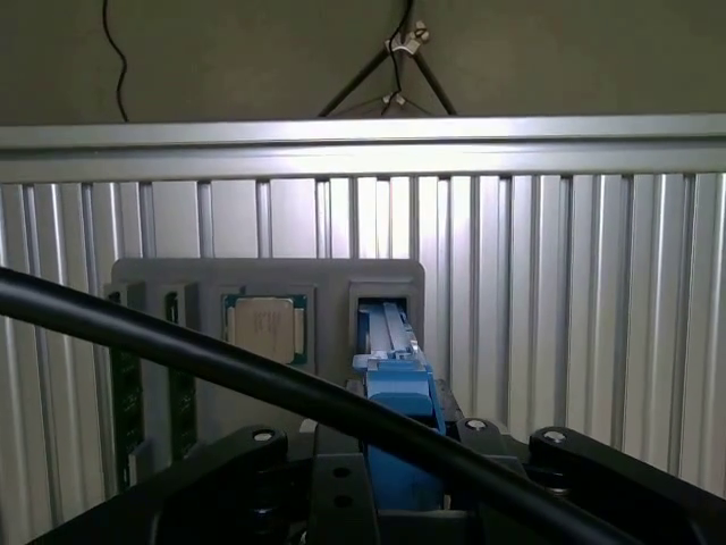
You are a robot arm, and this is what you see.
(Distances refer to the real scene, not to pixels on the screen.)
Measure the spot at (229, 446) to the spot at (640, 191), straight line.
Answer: around 0.304 metres
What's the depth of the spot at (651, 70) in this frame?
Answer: around 1.110 metres
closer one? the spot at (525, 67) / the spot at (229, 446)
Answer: the spot at (229, 446)
